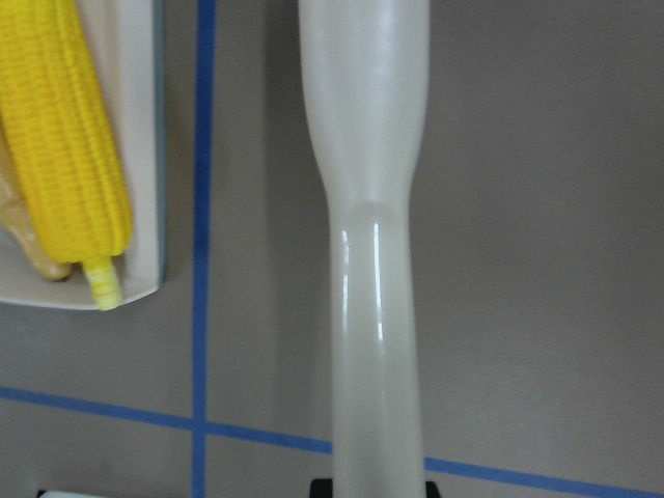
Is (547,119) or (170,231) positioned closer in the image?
(547,119)

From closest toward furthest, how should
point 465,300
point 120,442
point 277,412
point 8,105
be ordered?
point 8,105, point 465,300, point 277,412, point 120,442

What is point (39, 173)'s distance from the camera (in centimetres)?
24.0

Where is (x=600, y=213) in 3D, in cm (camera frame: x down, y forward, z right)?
(-1.8, 25.5, 14.2)

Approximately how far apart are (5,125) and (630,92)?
311mm

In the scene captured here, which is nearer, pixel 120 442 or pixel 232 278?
pixel 232 278

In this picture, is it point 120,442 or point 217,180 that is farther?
point 120,442

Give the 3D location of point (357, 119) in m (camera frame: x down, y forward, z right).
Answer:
(-0.036, 0.135, 0.007)

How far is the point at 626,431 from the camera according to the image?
0.290 metres

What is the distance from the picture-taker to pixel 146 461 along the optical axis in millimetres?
351

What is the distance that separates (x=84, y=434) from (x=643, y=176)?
1.308 feet

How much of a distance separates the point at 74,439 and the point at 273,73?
0.988 ft

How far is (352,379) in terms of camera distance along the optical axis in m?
0.132

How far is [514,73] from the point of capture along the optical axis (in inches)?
9.49

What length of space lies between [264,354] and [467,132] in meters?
0.183

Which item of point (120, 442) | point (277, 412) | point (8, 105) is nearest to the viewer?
point (8, 105)

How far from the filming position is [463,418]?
0.994ft

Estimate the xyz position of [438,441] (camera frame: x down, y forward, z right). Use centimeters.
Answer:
(12.6, 31.0, 6.8)

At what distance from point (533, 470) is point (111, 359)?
289 mm

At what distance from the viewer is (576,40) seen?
0.764 feet

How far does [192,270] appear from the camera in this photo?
0.982 feet

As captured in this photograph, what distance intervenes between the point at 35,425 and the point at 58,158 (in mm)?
229

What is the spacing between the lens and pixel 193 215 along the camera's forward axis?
288 mm
